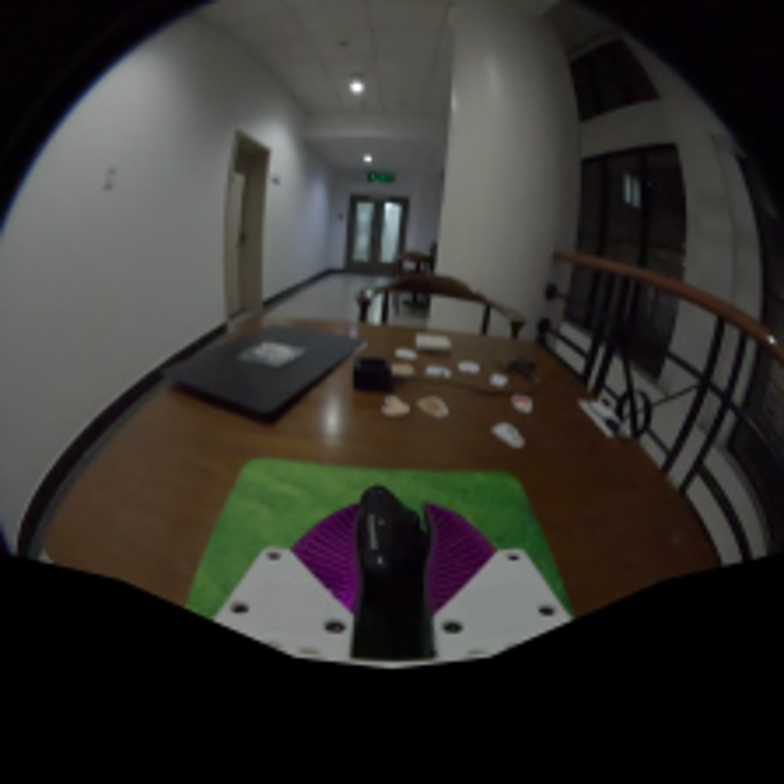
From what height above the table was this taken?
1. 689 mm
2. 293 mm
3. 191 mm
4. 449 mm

3

